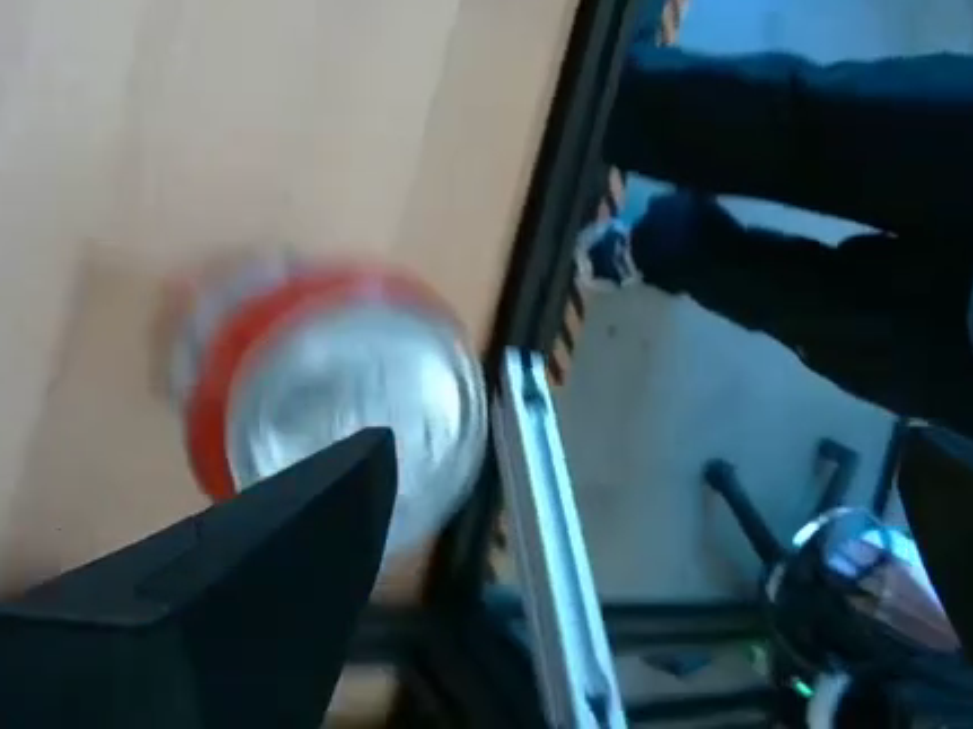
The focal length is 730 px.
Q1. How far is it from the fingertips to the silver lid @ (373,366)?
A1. about 2.7 inches

